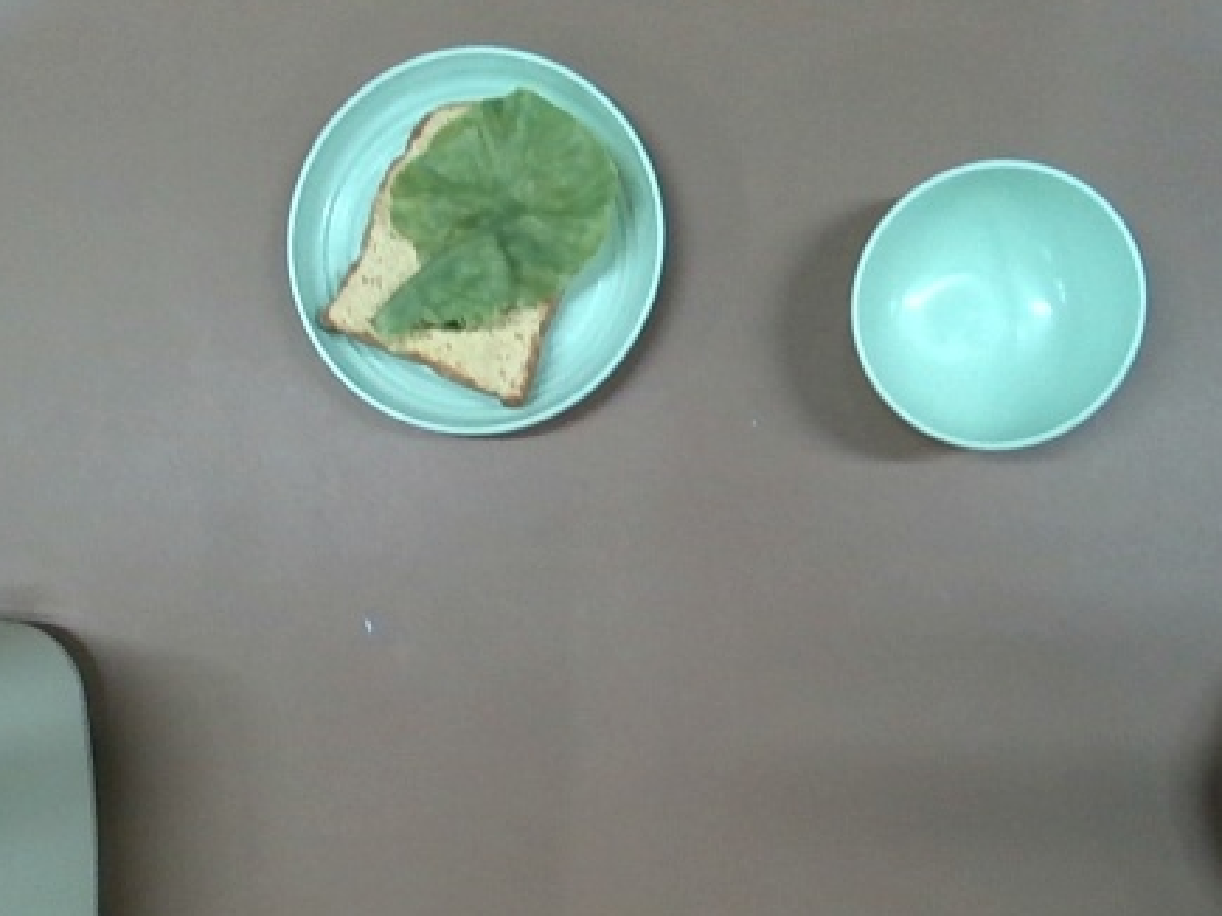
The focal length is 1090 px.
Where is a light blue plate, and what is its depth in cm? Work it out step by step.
Pixel: (605, 307)
Endpoints: (339, 376), (612, 104)
Apparent size = √((612 − 339)² + (376 − 104)²) = 385 px
Physical size ≈ 19.9 cm
Distance = focal length × physical size ÷ apparent size = 1090 × 19.9 ÷ 385 = 56.3 cm
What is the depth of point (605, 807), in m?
0.603
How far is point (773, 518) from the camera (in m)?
0.582
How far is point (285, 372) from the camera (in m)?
0.606
